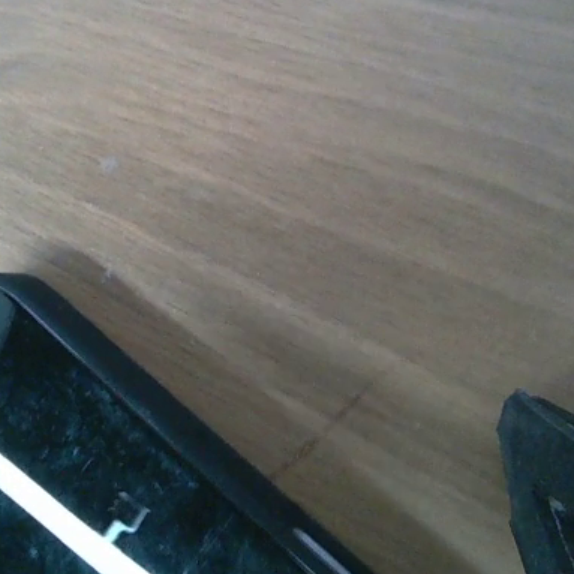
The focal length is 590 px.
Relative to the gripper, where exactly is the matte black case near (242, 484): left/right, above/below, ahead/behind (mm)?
right: 4 millimeters, down: 16 millimeters, forward: 4 millimeters
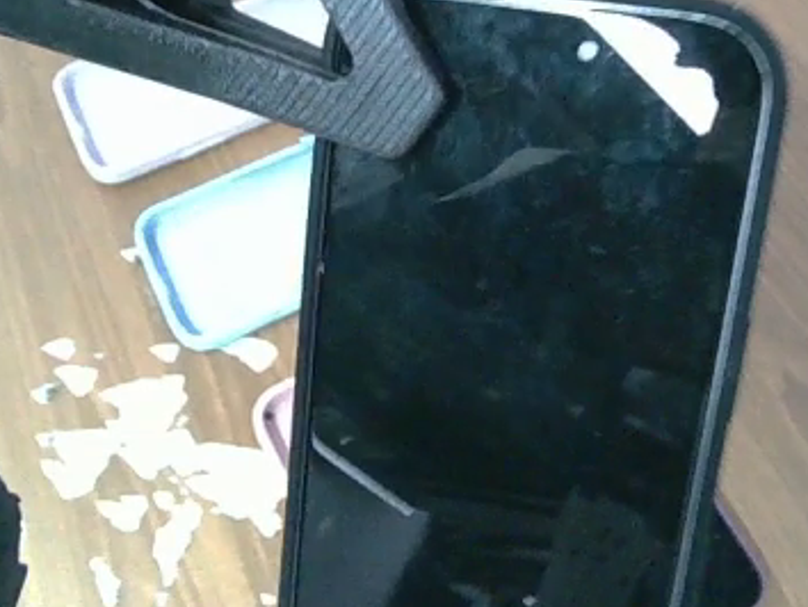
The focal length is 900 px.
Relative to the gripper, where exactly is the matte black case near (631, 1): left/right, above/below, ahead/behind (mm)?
right: 29 millimeters, up: 37 millimeters, forward: 62 millimeters
